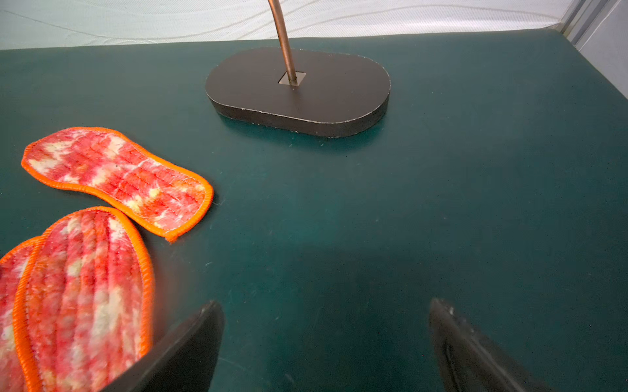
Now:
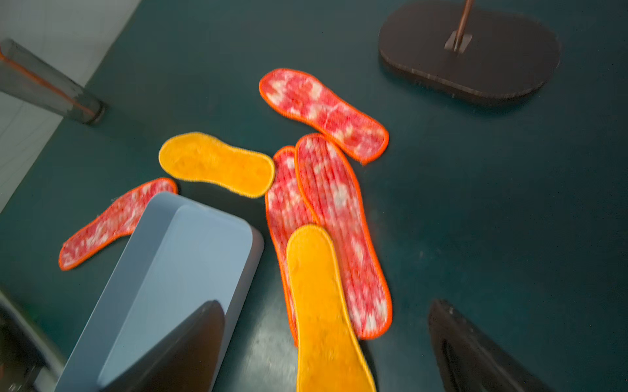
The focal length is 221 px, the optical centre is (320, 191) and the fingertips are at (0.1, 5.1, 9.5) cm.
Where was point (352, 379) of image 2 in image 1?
out of view
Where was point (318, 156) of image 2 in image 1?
[86, 244]
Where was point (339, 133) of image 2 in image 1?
[136, 200]
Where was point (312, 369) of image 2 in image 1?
out of view
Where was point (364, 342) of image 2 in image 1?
out of view
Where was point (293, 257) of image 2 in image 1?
out of view
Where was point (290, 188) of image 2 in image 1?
[8, 320]
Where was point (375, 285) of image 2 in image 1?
out of view
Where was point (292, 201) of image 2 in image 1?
[3, 350]
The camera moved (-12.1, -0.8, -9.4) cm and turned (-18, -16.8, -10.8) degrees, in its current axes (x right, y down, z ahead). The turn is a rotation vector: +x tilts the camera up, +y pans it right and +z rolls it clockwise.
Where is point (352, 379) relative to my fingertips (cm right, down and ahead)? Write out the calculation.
In image 1: out of view, so can't triangulate
Depth ~ 21.5 cm
Right of the camera ~ 3.2 cm
Down from the camera ~ 17.2 cm
From the fingertips = (right, down, depth) - fingertips = (3.2, 17.2, 21.5) - (0.1, 5.1, 9.5) = (3.1, 12.1, 12.0) cm
Would closing now pinch that exact spot? no
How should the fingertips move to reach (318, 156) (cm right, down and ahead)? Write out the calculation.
In image 1: (86, 244)
Lens distortion: small
Corrected for the turn = (86, 244) rotated by (18, 16.8, 10.8) degrees = (194, 140)
Parallax in x = 194 - 318 = -124 px
Pixels from centre = 194 - 320 = -126 px
Depth = (focal length * move right - pixels from centre * move ahead) / parallax = (221 * (-12.1) - (-126) * (-9.4)) / (-124) = (-2674.1 - 1184.4) / (-124) = -3858.5 / (-124) = 31.1 cm
Right of the camera ~ -0.2 cm
Down from the camera ~ -4.5 cm
From the fingertips = (right, down, depth) - fingertips = (-0.2, -4.5, 31.1) - (0.1, 5.1, 9.5) = (-0.3, -9.6, 21.6) cm
Would closing now pinch that exact spot? no
